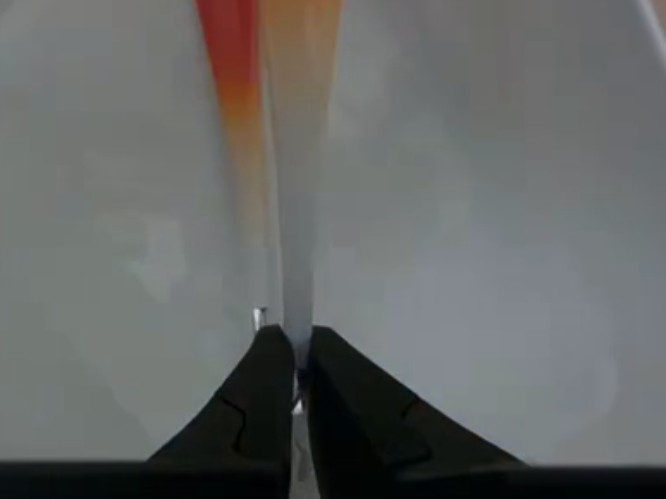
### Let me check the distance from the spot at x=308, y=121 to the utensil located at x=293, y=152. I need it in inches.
0.3 inches

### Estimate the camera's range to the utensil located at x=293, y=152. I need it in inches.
5.5 inches

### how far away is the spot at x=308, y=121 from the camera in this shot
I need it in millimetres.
139 millimetres

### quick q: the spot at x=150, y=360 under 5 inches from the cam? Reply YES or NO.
NO

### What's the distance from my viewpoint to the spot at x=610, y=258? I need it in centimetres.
16.3 centimetres

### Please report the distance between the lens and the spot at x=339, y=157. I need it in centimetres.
14.2 centimetres

